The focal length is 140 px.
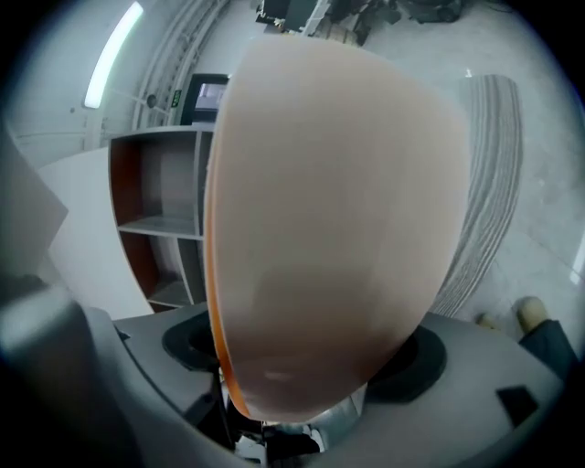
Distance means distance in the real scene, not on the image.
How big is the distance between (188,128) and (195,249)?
1.207ft

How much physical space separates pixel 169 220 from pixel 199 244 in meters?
0.131

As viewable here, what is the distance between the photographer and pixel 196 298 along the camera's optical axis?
43.4cm

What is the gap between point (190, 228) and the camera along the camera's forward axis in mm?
331

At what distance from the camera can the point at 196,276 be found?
0.432 m

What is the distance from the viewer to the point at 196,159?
237 mm

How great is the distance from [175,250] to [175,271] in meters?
0.111

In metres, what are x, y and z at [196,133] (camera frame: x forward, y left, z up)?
(0.229, 0.214, 0.220)

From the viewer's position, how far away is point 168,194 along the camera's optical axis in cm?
35.0

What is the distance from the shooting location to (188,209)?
38.5 cm

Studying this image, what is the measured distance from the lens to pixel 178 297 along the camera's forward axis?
0.418 m

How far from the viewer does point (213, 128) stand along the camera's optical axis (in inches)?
8.56

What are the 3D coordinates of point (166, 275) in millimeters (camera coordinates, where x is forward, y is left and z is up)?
(469, 554, -185)

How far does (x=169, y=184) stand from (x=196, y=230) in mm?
220

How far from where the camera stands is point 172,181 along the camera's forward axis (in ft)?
1.111

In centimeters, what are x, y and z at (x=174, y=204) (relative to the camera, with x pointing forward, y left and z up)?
(36.7, 39.0, 9.6)
